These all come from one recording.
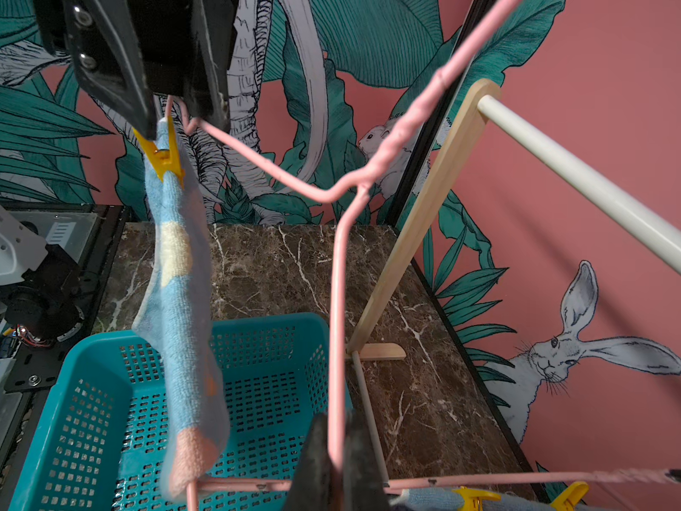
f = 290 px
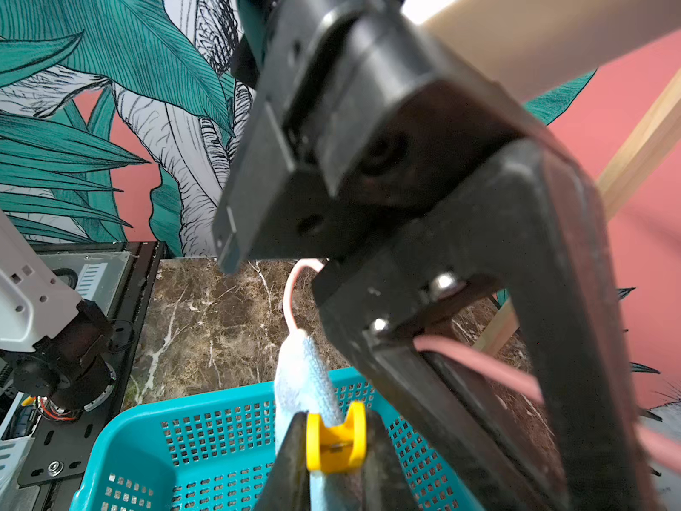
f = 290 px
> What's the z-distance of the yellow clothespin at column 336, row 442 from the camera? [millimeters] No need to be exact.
The camera is 82 millimetres from the yellow clothespin at column 336, row 442.
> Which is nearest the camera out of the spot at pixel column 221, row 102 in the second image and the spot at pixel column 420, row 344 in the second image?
The spot at pixel column 420, row 344 in the second image, by the look of it.
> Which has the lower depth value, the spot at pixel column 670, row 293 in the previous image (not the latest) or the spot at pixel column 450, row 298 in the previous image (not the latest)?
Going with the spot at pixel column 670, row 293 in the previous image (not the latest).
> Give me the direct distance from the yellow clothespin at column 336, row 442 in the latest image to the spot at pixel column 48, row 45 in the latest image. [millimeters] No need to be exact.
Close to 607 millimetres.
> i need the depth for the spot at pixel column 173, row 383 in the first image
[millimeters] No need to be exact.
About 164 millimetres.
